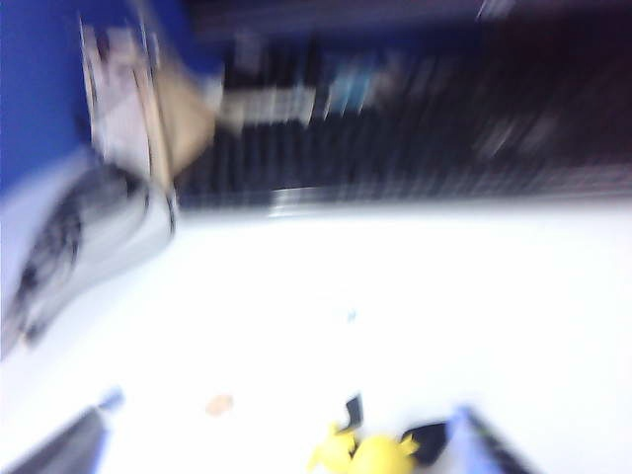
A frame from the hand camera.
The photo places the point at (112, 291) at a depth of 40 cm.
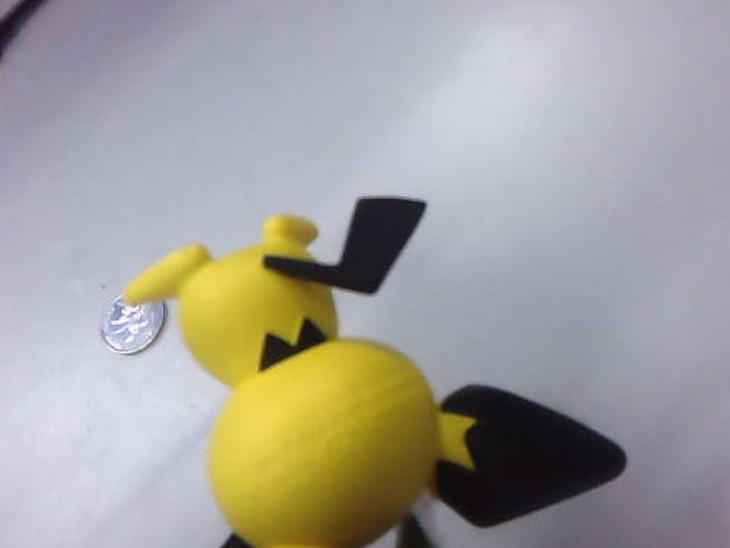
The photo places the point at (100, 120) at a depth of 21 cm.
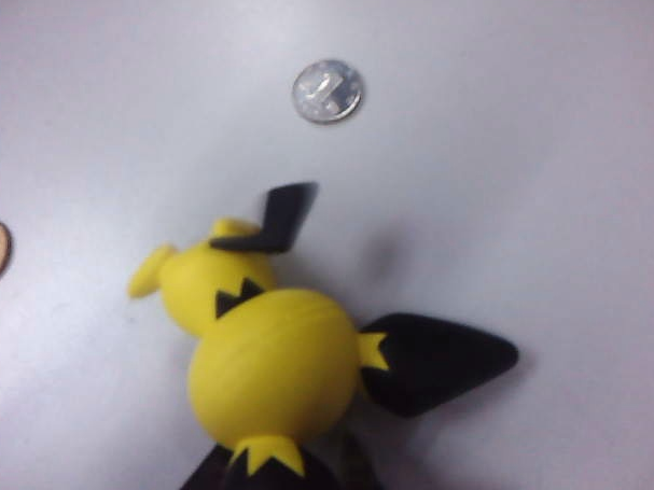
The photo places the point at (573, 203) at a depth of 11 cm.
